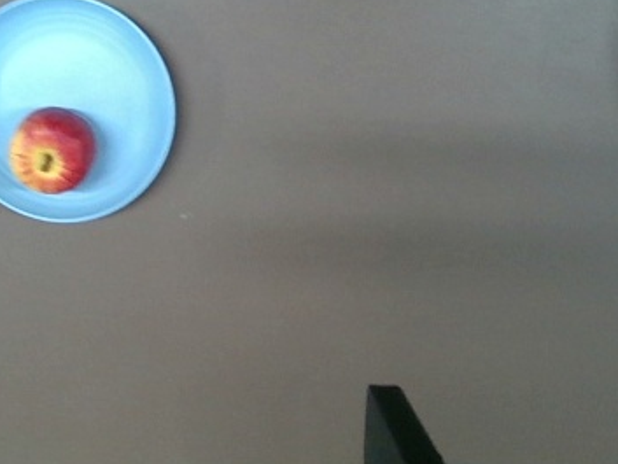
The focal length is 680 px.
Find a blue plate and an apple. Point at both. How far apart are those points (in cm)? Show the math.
Blue plate: pixel (51, 49), depth ≈ 59.9 cm
Apple: pixel (55, 142), depth ≈ 55.7 cm
Offset in the image plane ≈ 8.4 cm
Depth offset = 59.9 − 55.7 = 4.2 cm
Distance = √(offset in the image plane² + depth offset²) = √(8.4² + 4.2²) = 9.4 cm
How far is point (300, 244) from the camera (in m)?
0.631
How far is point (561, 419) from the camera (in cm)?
65.6
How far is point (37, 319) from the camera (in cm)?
64.9
